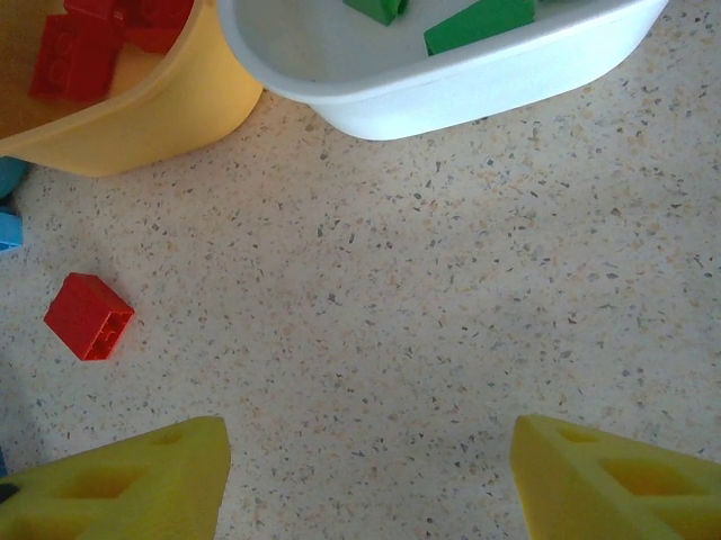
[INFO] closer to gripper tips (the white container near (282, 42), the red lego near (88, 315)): The white container
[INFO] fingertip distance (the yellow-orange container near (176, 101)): 157 mm
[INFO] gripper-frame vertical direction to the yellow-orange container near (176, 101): Up
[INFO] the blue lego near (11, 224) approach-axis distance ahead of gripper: 183 mm
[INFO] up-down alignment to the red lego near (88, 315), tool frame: Down by 47 mm
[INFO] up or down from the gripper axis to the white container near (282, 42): Up
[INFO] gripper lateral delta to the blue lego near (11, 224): Left by 216 mm
